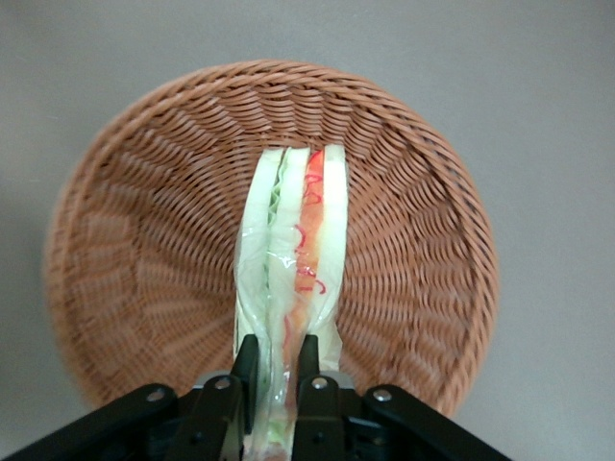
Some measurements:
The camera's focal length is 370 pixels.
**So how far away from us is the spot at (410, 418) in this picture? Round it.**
about 0.10 meters

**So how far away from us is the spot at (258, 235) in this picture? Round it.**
about 0.16 meters

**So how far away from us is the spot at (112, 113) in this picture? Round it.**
about 0.28 meters

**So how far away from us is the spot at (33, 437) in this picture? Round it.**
about 0.31 meters

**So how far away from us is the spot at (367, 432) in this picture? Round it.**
about 0.11 meters

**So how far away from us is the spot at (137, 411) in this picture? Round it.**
about 0.10 meters

